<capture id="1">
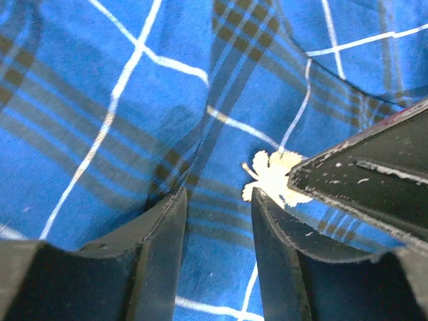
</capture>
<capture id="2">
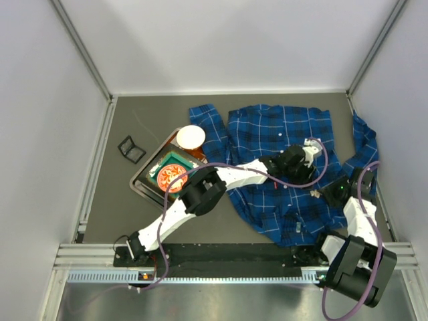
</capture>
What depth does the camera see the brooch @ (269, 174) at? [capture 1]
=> 168 millimetres or so.
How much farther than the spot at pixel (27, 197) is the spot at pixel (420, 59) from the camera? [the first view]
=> It's 100 millimetres deeper.
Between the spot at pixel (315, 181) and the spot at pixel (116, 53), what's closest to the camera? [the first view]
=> The spot at pixel (116, 53), by the look of it.
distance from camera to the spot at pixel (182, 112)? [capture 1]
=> Estimated at 119 millimetres.
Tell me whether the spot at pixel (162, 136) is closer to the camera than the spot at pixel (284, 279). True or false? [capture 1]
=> False.
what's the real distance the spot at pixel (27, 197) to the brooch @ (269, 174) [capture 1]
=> I'd say 124 millimetres.
